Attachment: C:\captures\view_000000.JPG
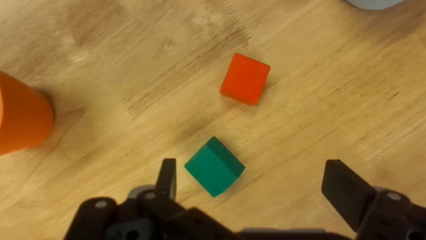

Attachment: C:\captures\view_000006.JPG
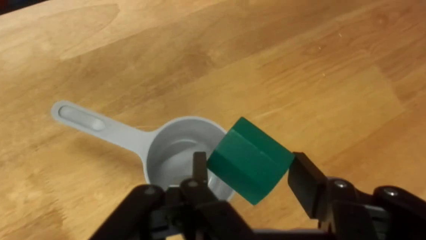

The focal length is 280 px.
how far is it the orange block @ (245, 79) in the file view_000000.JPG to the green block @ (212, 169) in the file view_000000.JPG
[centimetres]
7.9 cm
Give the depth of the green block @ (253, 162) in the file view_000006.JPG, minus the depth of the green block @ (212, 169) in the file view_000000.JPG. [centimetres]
-6.7 cm
